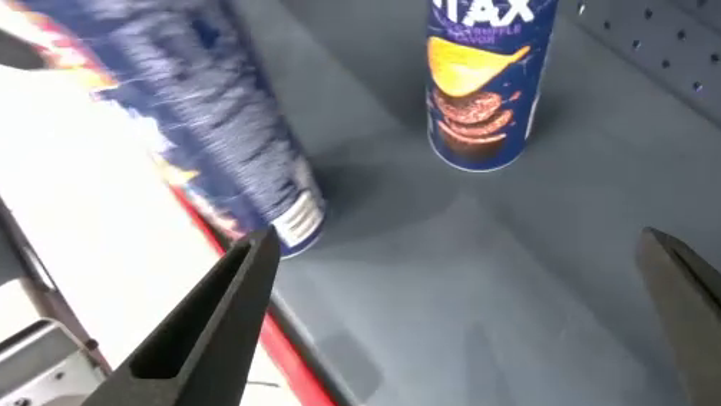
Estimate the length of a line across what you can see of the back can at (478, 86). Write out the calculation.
True span ≈ 5.6 cm
Endpoints: (429, 86), (539, 86)
Span in the image = 539 − 429 = 110 px
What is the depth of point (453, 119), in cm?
25.2
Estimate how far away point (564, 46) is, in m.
0.322
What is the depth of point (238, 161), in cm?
19.0
